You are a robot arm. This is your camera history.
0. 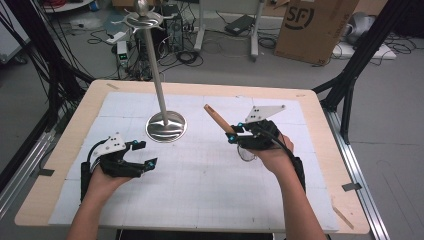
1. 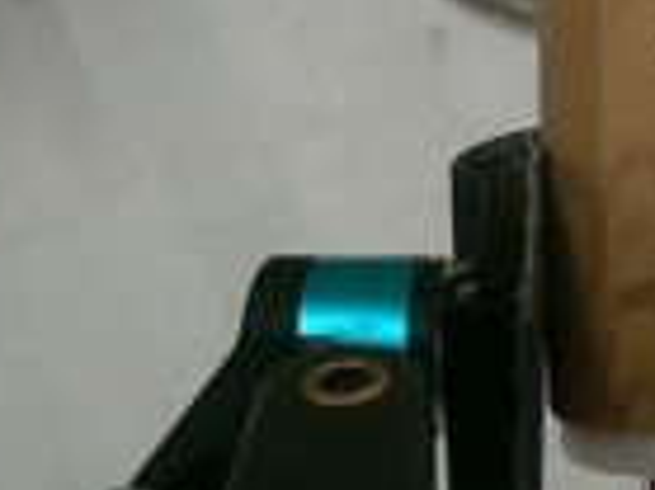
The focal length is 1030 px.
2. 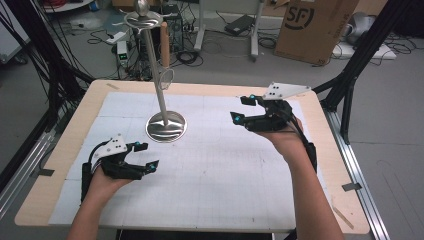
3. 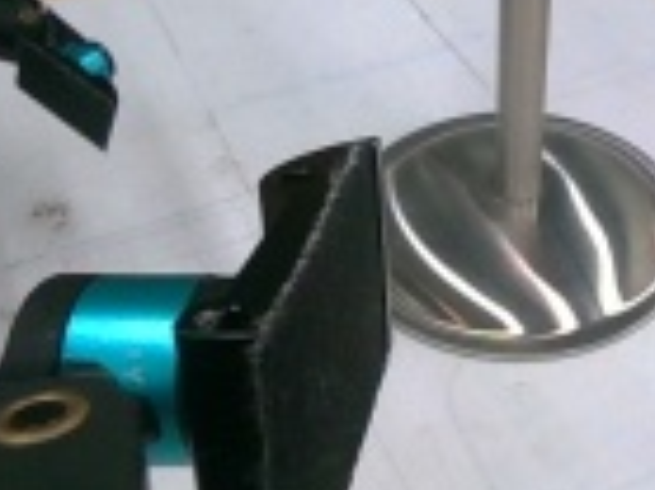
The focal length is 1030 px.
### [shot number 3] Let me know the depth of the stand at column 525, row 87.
~37.8 centimetres

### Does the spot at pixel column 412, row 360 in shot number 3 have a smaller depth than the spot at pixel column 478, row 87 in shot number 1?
No

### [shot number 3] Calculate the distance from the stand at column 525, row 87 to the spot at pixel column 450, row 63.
~14.5 centimetres

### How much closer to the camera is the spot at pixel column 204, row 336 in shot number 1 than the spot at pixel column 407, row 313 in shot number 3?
12.2 centimetres

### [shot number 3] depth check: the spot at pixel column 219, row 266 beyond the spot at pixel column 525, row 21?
Yes

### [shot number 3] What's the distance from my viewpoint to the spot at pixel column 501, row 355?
~37.7 centimetres

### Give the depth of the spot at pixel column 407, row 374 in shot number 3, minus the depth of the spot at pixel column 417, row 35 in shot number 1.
5.3 centimetres

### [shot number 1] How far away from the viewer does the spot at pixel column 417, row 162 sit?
~29.7 centimetres

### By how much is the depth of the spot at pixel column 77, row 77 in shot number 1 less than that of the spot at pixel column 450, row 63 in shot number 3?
18.5 centimetres

